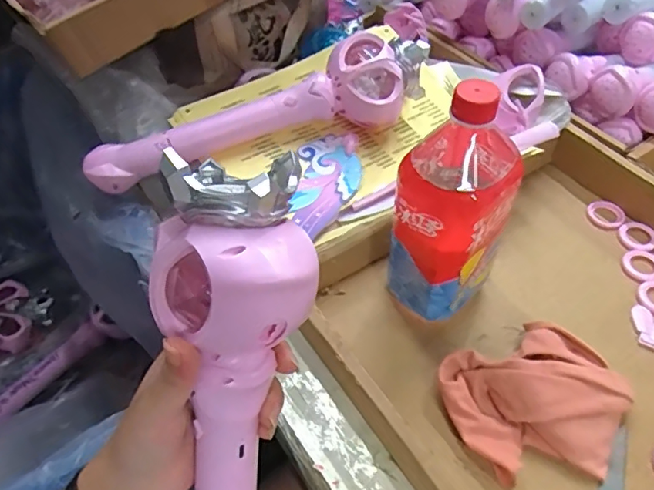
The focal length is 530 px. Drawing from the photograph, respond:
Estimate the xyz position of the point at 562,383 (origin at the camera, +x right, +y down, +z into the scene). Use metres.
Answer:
(0.180, 0.106, 0.401)

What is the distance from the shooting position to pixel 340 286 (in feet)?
1.689

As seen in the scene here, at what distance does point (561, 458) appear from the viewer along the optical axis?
0.395 m

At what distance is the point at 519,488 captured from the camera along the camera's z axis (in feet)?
1.288

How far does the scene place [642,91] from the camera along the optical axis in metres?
0.562

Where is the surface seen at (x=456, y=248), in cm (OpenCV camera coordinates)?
(9.9, 0.3, 40.2)

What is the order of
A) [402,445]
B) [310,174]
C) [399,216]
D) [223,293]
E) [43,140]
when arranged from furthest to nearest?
[43,140]
[310,174]
[399,216]
[402,445]
[223,293]

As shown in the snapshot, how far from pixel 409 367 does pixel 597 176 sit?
0.312 meters

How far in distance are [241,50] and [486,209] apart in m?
0.414

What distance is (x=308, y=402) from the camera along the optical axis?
0.450 meters

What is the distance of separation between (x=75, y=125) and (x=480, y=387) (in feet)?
1.689

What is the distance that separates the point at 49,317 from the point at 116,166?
0.522 metres

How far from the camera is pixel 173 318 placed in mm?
274

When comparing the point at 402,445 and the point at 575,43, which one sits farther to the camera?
the point at 575,43

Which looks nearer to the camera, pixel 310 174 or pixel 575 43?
pixel 310 174

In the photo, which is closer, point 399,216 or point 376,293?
point 399,216

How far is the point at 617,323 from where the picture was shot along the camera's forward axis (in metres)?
0.478

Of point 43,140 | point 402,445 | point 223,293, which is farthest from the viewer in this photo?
point 43,140

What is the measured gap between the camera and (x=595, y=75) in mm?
592

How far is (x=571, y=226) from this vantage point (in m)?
0.553

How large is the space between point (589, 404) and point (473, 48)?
19.40 inches

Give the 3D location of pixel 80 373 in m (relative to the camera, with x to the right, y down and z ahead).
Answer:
(-0.410, 0.214, 0.873)

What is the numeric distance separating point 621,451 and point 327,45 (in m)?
0.527
